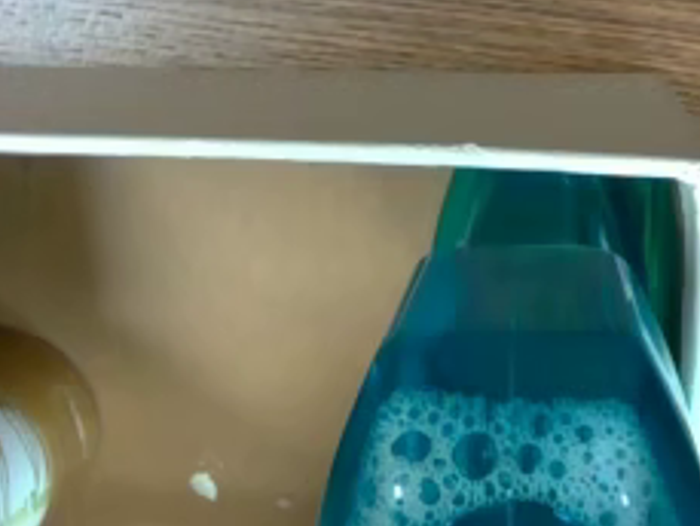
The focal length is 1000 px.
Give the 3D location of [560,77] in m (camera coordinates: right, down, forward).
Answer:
(0.046, -0.040, 0.212)

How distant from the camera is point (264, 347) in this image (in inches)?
9.80

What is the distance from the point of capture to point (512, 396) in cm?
7.6

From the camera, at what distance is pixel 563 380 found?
3.02 inches

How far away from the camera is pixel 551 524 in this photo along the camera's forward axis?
73 mm

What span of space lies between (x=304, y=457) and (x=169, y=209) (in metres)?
0.069

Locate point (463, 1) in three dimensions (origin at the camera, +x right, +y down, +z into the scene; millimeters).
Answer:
(25, -57, 215)

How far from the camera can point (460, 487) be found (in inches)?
2.95

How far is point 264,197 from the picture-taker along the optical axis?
0.238 metres

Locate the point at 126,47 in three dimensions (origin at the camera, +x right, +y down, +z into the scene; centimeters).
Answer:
(-4.8, -4.9, 23.6)

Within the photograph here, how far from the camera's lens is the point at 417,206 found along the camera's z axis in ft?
0.753

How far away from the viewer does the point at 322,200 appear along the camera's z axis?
23.5cm

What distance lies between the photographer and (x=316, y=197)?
23.5cm

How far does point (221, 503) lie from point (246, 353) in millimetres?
42
